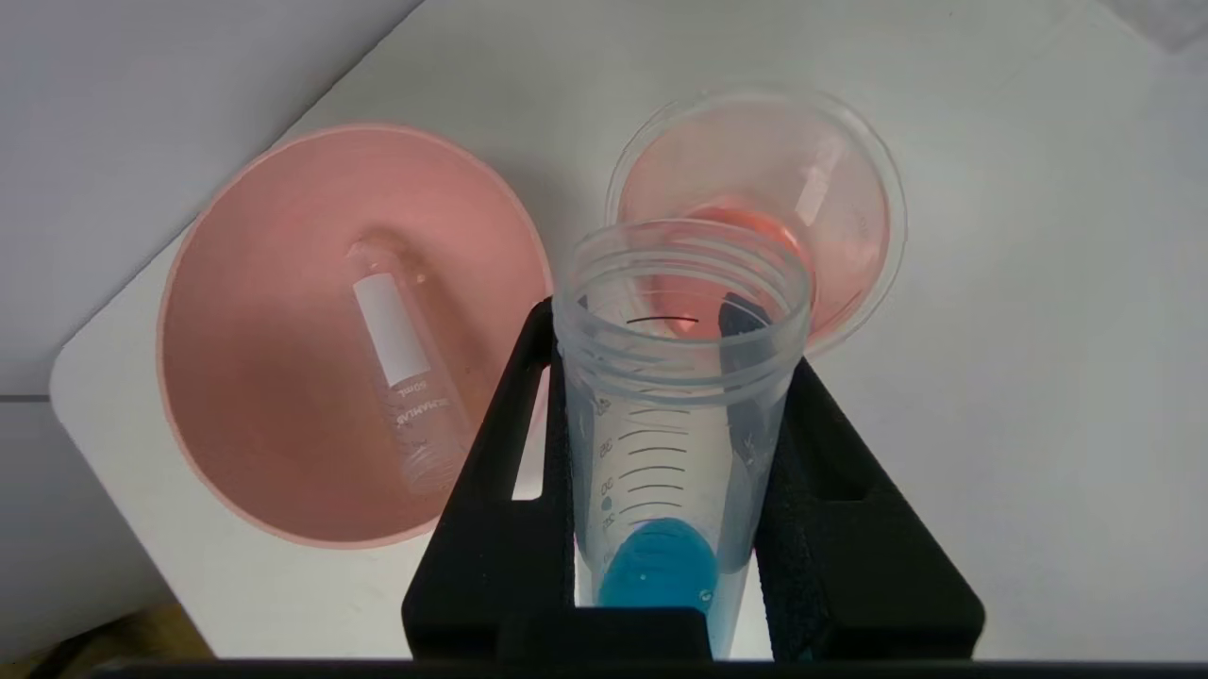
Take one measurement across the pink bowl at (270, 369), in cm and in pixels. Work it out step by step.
True span ≈ 14.7 cm
Edges: (241, 516), (432, 135)
Apparent span = √((432 - 241)² + (516 - 135)²) = 426 px
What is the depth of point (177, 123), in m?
0.263
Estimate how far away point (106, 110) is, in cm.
23.6
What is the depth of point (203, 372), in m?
0.230
